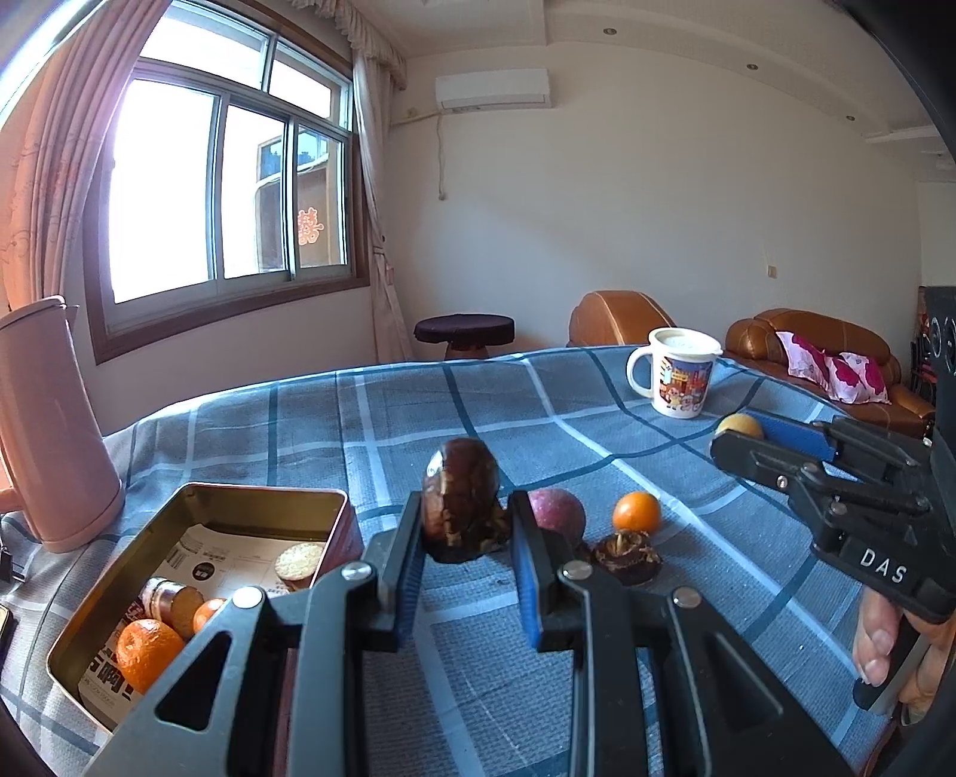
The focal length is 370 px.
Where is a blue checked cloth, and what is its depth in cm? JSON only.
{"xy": [466, 702], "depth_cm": 12.9}
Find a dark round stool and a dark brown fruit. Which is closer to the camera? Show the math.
Dark round stool: pixel (469, 333), depth ≈ 203.3 cm
Dark brown fruit: pixel (466, 524), depth ≈ 9.6 cm
Comparison: 9.6 < 203.3
Closer: dark brown fruit
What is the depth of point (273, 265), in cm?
152.2
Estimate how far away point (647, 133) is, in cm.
177.0
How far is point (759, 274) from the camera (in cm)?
194.9
